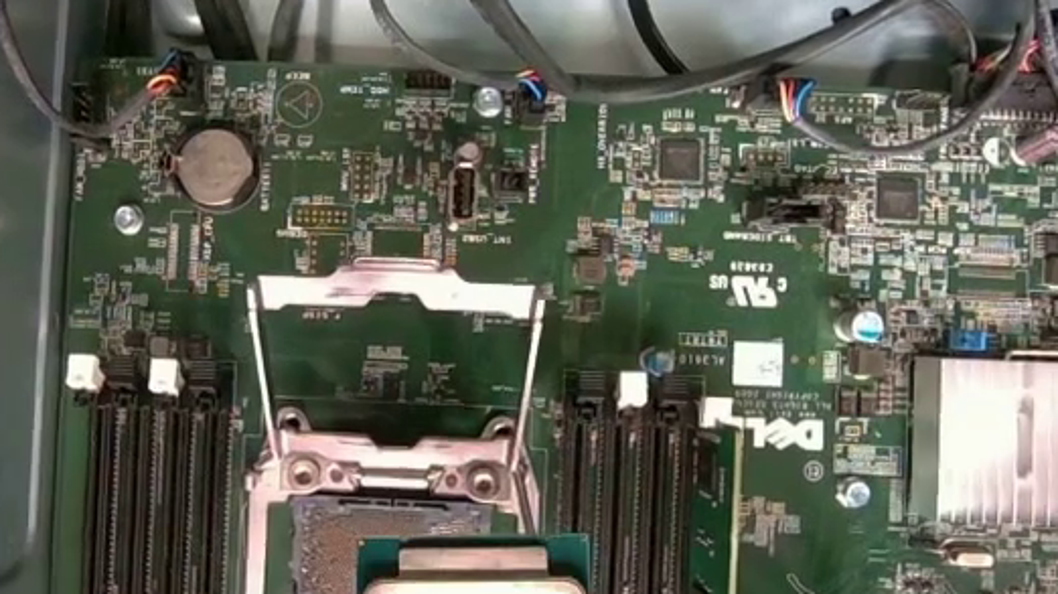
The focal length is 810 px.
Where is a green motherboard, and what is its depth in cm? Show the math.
Position in the image: (761, 299)
Opposite edges: (61, 409), (957, 409)
Size in pixels = 957 - 61 = 896 px
Physical size: about 22.9 cm
Distance from the camera = focal length * physical size / size in pixels = 810 * 22.9 / 896 = 20.7 cm
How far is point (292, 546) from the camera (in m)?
0.21
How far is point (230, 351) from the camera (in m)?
0.21
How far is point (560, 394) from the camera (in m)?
0.21
